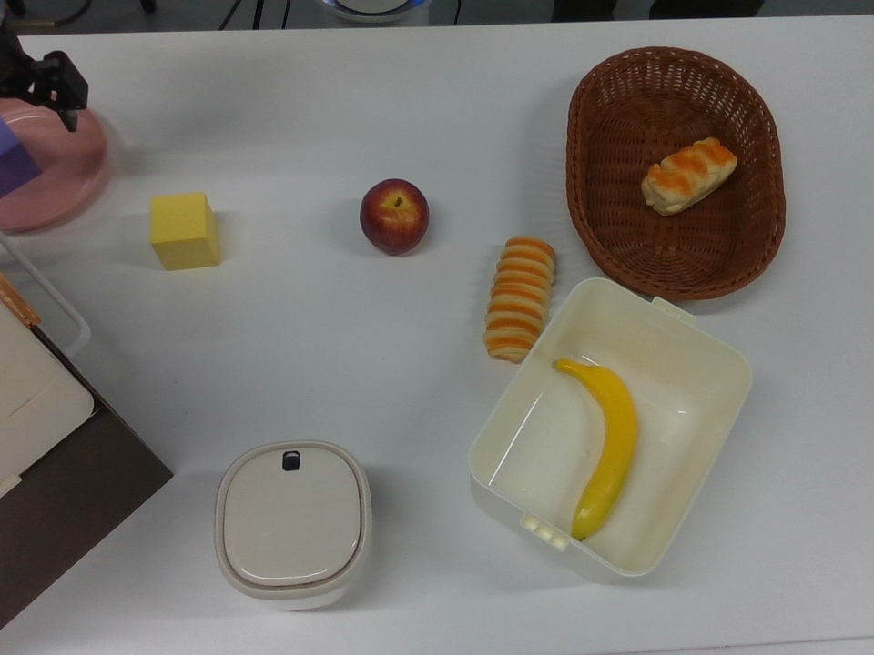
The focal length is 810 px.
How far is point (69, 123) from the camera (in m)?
0.83
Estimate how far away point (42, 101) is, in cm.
78.2
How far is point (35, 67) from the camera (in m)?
0.75
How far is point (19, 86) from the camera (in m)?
0.77
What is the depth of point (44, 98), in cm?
78.4
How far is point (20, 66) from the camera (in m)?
0.74
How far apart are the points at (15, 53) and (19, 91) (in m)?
0.04
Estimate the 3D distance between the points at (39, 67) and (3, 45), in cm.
4.9
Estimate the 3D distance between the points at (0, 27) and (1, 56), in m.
0.03
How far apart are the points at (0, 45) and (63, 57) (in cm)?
6.4
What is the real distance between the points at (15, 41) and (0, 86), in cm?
4.7
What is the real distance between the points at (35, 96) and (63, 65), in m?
0.04
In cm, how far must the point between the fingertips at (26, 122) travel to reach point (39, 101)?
7.7
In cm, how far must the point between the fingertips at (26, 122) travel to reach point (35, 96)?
8.1
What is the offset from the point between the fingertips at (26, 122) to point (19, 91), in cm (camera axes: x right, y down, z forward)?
3.4, -0.9, -8.1
